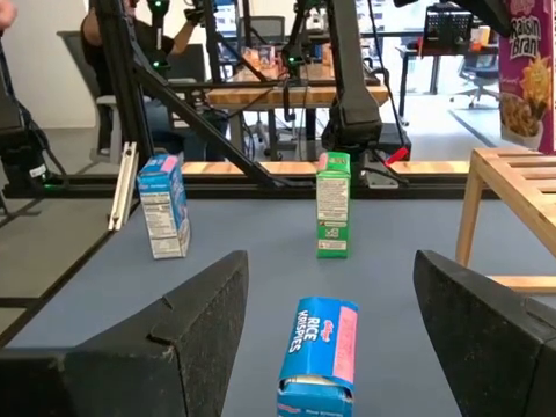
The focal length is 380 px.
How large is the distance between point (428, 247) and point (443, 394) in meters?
0.232

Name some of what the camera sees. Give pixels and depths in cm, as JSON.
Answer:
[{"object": "table", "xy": [266, 257], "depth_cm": 50.5}]

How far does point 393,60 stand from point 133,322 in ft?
14.507

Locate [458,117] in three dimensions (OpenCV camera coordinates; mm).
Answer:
(1868, -943, 3743)

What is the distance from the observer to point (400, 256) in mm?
488

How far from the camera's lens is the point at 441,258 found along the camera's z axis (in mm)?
95

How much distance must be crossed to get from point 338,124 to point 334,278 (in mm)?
255

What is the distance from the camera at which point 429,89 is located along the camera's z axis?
14.028ft

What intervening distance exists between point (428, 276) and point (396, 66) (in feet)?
14.402

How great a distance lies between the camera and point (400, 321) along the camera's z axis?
38.5 cm

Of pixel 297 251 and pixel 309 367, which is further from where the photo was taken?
pixel 297 251

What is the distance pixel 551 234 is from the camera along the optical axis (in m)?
0.225

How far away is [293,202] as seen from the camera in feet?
2.136

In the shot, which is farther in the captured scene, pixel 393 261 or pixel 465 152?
pixel 465 152

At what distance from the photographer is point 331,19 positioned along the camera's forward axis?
0.569m

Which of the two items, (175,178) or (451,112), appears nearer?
(175,178)

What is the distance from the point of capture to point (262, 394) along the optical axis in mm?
322

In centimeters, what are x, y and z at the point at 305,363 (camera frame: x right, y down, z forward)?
(1.4, 8.0, 19.4)
